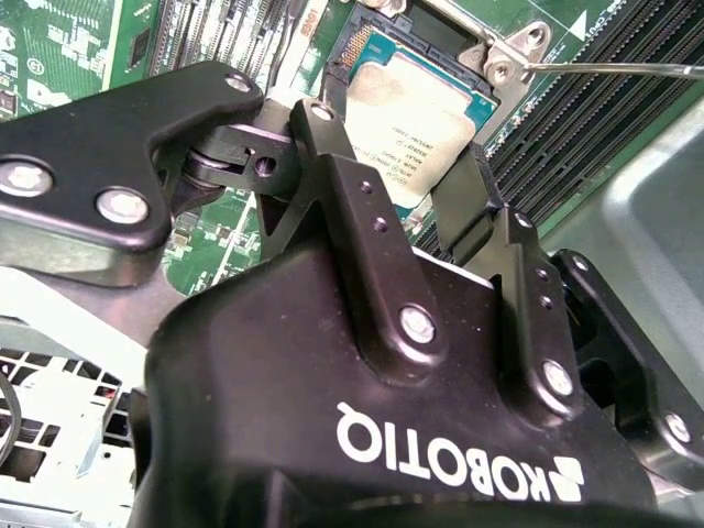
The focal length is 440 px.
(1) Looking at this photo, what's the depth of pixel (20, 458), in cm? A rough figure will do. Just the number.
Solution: 21
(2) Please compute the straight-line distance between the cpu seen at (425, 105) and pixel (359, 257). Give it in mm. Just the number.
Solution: 80
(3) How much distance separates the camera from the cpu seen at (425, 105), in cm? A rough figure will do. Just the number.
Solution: 13
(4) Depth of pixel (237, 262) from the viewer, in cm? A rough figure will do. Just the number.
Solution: 20
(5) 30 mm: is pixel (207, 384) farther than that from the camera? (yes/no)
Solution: yes
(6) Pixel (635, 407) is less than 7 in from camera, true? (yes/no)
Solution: yes
